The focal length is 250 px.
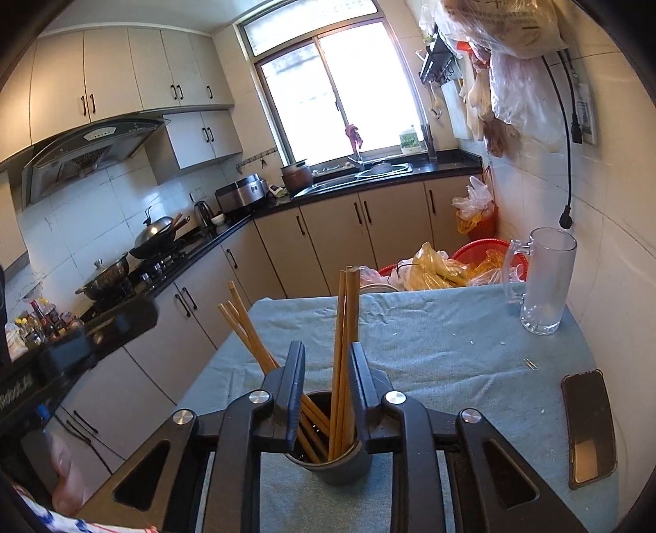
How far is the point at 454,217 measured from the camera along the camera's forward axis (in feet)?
3.909

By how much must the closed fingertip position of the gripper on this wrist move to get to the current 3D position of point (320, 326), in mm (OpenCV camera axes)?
(-6, 47, 352)

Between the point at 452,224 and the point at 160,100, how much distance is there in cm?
187.3

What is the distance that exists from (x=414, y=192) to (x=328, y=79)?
1.180m

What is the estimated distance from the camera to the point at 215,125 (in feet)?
5.067

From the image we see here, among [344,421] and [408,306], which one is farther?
[408,306]

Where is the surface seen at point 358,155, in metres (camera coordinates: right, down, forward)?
(0.237, -0.871, 1.544)

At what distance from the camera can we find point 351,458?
182mm

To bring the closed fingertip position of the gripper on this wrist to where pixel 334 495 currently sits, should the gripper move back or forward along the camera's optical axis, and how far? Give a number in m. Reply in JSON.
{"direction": "forward", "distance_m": 0.079}

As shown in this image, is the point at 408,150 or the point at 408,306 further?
the point at 408,150

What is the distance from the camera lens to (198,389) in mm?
411

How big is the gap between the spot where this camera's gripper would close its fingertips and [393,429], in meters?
0.066

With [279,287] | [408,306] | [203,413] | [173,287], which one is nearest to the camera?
[203,413]

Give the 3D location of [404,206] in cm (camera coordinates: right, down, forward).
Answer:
(43.6, -41.1, 126.0)

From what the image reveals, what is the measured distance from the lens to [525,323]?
30.9cm

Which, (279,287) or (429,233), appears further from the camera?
(279,287)

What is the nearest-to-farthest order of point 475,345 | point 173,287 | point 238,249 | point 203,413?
point 475,345 < point 203,413 < point 173,287 < point 238,249

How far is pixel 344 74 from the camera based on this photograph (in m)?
1.394

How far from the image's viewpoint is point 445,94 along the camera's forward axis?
106.5 centimetres

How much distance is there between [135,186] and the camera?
1.233 m

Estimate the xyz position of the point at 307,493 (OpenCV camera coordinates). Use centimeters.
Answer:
(-1.8, 24.3, 21.7)

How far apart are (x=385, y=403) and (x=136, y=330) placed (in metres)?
0.119

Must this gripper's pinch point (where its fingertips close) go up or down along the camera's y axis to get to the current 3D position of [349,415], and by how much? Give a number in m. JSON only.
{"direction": "down", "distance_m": 0.079}

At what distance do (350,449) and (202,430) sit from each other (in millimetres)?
160

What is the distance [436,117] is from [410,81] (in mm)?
331

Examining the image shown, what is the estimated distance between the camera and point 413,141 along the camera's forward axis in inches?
59.32

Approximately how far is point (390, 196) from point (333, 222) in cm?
36.5
